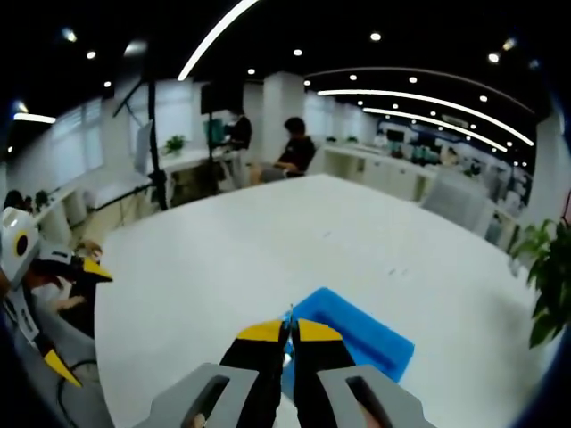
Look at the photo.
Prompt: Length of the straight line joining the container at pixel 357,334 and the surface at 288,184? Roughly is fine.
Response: 76cm

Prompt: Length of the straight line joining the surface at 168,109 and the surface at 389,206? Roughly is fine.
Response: 434cm

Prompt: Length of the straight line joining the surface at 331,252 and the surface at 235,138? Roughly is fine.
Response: 225cm

